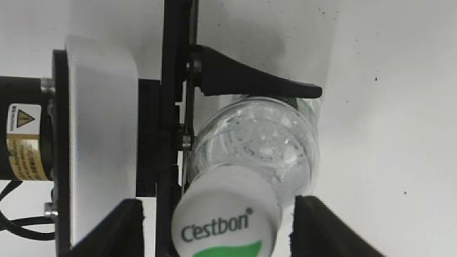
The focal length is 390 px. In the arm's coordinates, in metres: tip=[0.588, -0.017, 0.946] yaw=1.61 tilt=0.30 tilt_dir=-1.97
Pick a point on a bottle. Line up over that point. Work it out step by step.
Bottle: at (261, 146)
Going straight down, the gripper lands at: (219, 225)
Offset right in the picture ≈ 0.004 m
Offset up in the picture ≈ 0.011 m
Picture right, in the arm's axes = (cos(yaw), sin(yaw)) = (cos(1.61), sin(1.61)) = (-0.039, 0.999)
Picture up, in the arm's axes = (-sin(yaw), cos(yaw)) = (-0.999, -0.039)
Move = offset right × picture right + offset up × picture up = 0.004 × (-0.039, 0.999) + 0.011 × (-0.999, -0.039) = (-0.011, 0.004) m
Goal = tip + move = (0.588, -0.017) + (-0.011, 0.004) = (0.577, -0.013) m
Length of the move = √((-0.011)² + 0.004²) = 0.012 m
Already lined up (within 0.02 m)? 0.012 < 0.02, so yes
